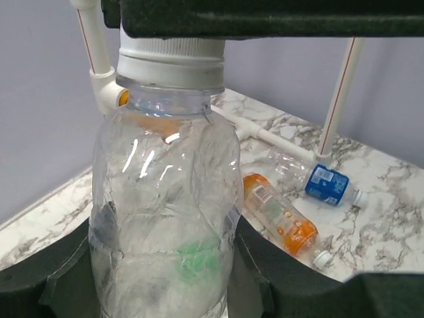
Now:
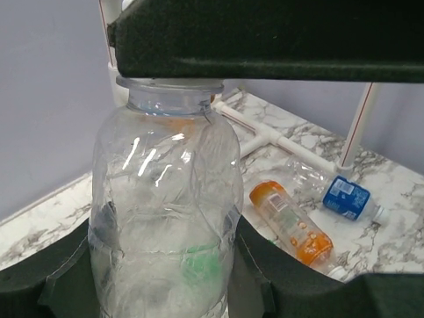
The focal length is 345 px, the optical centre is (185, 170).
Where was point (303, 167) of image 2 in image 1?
[284, 158]
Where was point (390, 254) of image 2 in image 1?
[370, 235]
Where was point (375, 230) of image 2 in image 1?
[355, 213]
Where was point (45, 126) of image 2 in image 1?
[27, 135]
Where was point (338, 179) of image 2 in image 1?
[318, 167]
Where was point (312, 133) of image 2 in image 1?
[290, 123]
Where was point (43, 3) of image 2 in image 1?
[17, 12]
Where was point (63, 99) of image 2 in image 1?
[44, 107]
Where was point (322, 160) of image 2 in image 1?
[302, 149]
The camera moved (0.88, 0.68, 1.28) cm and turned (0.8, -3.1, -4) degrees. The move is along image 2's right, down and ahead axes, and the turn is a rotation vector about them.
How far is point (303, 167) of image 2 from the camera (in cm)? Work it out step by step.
In image 1: (284, 158)
Lens distortion: small
Without the rotation = (284, 158) rotated by (-0.8, 3.1, 4) degrees = (305, 170)
Shift in y = 170 - 167 = 3 px, too small to triangulate
Depth by eye ≈ 77.2 cm
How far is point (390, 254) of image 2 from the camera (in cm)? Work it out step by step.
In image 1: (370, 235)
Lens distortion: small
Without the rotation = (370, 235) rotated by (-0.8, 3.1, 4) degrees = (390, 256)
Shift in y = 256 - 254 = 2 px, too small to triangulate
Depth by eye ≈ 60.7 cm
